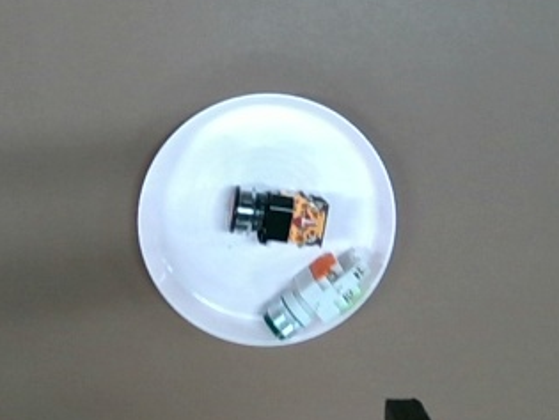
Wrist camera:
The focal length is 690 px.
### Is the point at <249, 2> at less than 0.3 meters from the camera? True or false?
false

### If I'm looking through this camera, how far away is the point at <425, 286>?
0.537 meters

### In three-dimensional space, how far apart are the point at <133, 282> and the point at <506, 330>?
0.288 meters

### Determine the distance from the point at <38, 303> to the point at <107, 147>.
0.132 meters

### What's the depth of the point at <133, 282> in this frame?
0.517 meters

